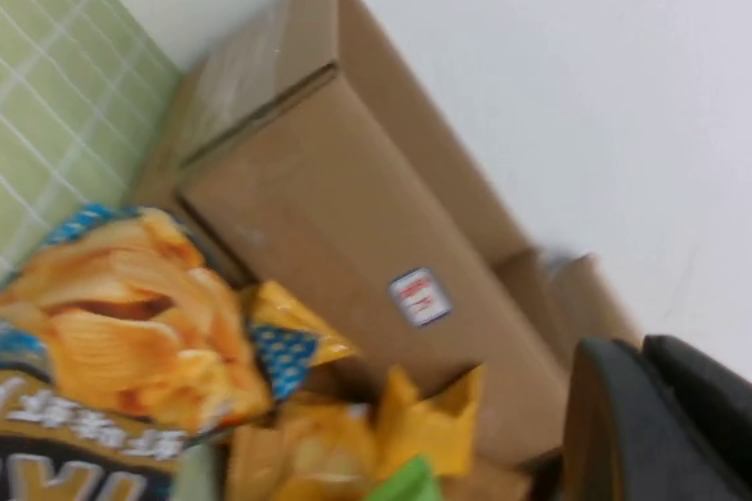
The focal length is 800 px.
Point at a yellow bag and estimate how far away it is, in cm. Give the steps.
Position in the image: (434, 428)
Edge pixels: (376, 423), (474, 423)
Apparent span = 474 − 376 = 98 px
Actual span ≈ 5.8 cm
Distance = focal length × actual span / apparent span = 800 × 5.8 / 98 = 47.3 cm
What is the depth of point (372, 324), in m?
0.474
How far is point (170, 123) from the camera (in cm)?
53.7
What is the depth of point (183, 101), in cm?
56.0
